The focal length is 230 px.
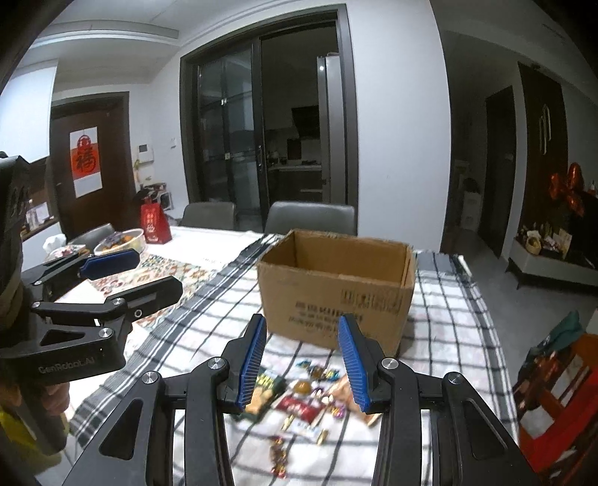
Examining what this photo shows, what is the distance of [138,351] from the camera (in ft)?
1.139

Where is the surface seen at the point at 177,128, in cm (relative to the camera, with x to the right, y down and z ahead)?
(-118.4, -122.3, 170.1)

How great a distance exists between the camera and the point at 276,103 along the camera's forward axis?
10.780 ft

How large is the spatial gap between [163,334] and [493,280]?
2.506 meters

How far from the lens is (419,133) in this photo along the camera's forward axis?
1.121 metres

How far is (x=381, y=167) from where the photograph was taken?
131.3cm

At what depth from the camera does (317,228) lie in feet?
2.845

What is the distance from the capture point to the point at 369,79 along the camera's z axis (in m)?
1.069

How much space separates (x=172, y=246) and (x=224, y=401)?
3.140ft

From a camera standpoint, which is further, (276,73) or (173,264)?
(276,73)

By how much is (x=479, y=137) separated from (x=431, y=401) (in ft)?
12.647

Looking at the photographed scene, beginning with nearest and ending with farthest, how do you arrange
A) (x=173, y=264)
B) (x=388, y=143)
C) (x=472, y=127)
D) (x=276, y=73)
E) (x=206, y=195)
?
(x=173, y=264), (x=388, y=143), (x=206, y=195), (x=472, y=127), (x=276, y=73)

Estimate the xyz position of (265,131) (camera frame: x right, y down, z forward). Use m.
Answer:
(-0.293, -0.990, 1.599)

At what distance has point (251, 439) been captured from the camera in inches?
8.93

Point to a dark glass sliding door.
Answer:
(257, 131)

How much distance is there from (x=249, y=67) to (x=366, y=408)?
2103 millimetres

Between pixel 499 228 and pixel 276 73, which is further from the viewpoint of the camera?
pixel 276 73

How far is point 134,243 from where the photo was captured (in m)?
0.792
